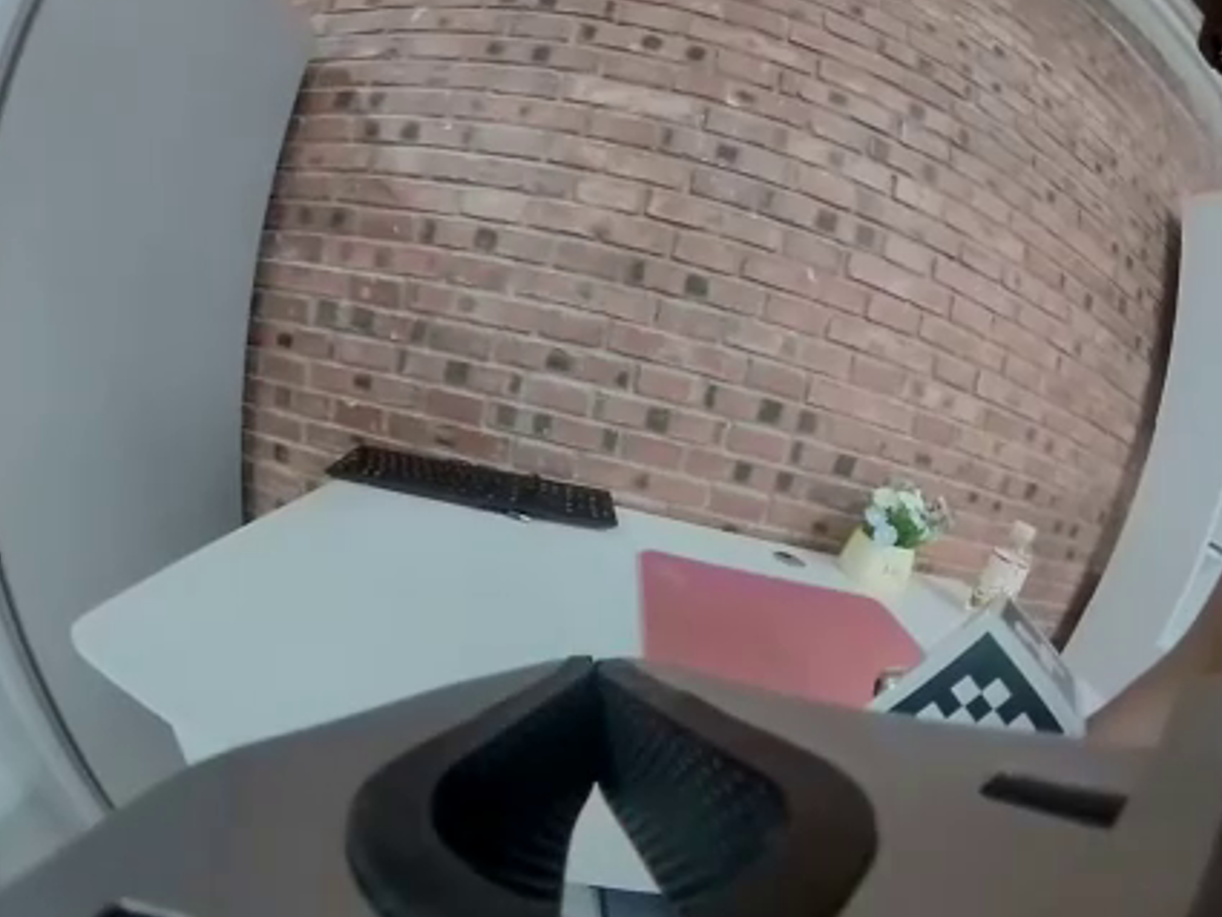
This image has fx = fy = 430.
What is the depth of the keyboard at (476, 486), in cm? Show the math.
Real size ≈ 44.4 cm
Edge pixels: (340, 457), (616, 516)
Size in the image = √((616 − 340)² + (516 − 457)²) = 282 px
Distance from the camera = focal length × real size ÷ size in the image = 430 × 44.4 ÷ 282 = 67.7 cm
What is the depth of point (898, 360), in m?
0.70
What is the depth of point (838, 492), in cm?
76.7
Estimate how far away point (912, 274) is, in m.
0.66
